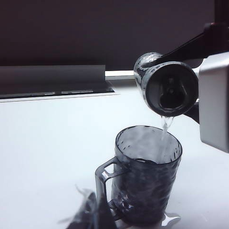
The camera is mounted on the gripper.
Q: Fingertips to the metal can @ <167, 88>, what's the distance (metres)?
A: 0.146 m, roughly.
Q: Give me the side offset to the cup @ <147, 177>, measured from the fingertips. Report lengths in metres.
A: About 0.039 m right, I think.
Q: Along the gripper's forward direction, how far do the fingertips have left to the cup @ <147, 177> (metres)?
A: About 0.099 m, forward only.
